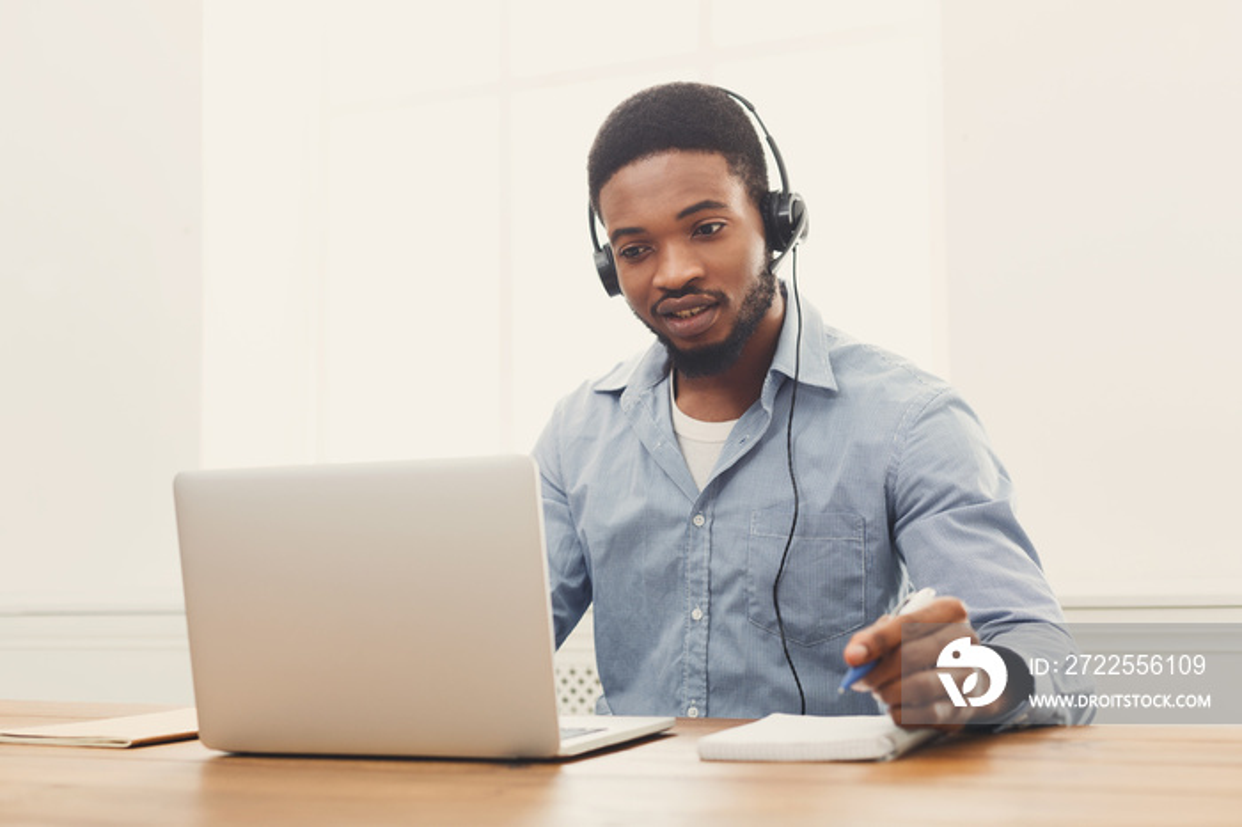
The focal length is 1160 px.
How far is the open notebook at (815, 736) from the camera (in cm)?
85.9
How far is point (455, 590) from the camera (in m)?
0.88
